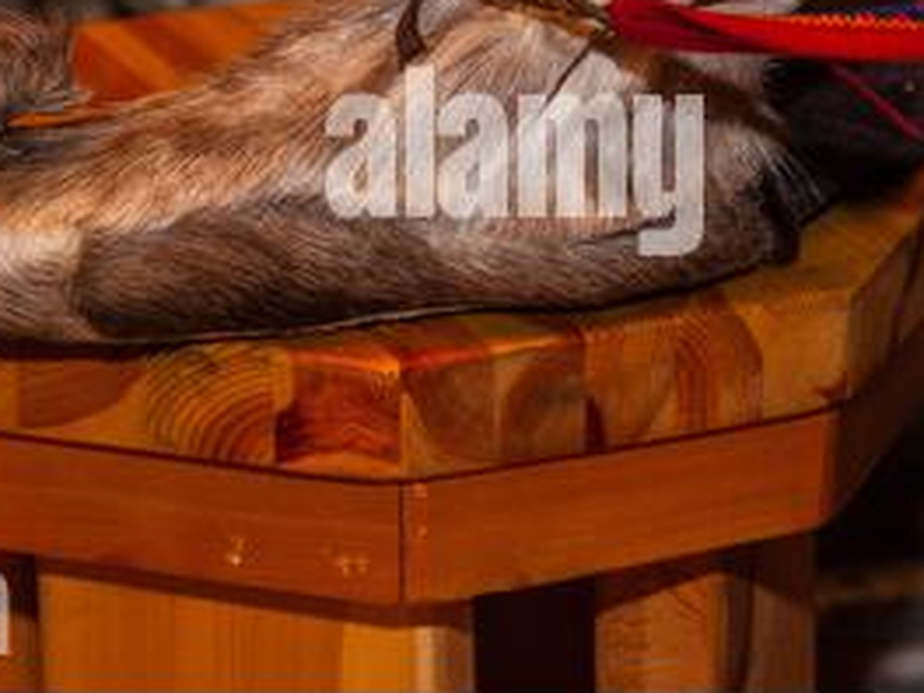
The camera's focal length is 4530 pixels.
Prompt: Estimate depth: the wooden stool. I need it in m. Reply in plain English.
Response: Estimated at 1.33 m.

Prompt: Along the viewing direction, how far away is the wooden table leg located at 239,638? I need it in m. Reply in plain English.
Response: Roughly 1.40 m from the viewpoint.

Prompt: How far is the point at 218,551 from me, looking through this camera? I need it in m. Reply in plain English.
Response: Close to 1.36 m.

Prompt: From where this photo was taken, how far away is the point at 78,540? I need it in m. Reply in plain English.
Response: Somewhere near 1.37 m.

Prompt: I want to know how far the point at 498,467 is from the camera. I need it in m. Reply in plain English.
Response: I'd estimate 1.34 m.

